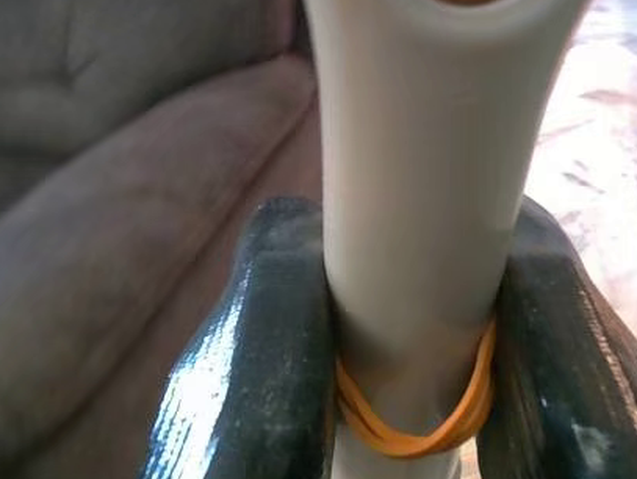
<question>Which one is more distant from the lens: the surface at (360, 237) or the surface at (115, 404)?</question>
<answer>The surface at (115, 404)</answer>
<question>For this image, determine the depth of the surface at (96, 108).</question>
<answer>About 97.7 cm</answer>
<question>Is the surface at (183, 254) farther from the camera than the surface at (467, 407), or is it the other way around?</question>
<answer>The surface at (183, 254)</answer>
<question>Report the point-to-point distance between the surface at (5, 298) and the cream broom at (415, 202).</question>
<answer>About 57.1 cm</answer>
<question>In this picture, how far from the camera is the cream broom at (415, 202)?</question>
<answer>About 6.1 cm</answer>
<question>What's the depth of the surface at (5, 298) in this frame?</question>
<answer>About 56.0 cm</answer>
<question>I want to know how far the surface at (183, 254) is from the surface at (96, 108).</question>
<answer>About 41.4 cm</answer>
